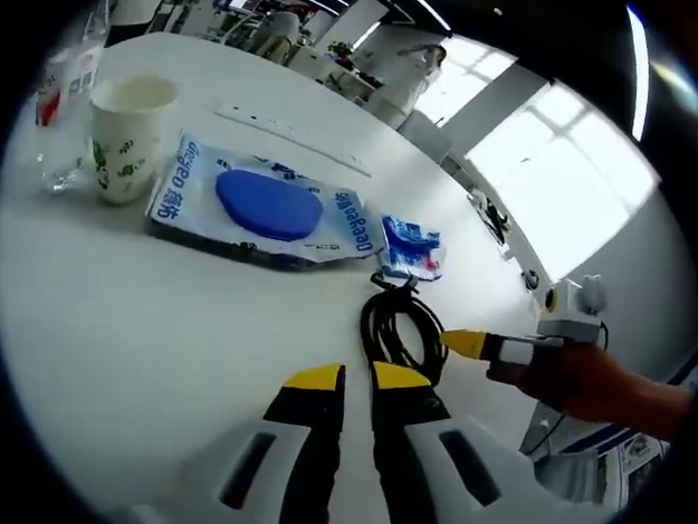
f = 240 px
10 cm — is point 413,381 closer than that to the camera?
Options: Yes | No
Yes

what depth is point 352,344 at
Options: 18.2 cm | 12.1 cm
18.2 cm

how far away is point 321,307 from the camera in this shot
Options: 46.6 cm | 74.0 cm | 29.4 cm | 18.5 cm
18.5 cm

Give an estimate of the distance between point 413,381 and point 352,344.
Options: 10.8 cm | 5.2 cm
10.8 cm

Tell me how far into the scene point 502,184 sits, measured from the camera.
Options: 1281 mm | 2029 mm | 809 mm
2029 mm

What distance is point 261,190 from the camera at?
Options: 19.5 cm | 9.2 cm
19.5 cm

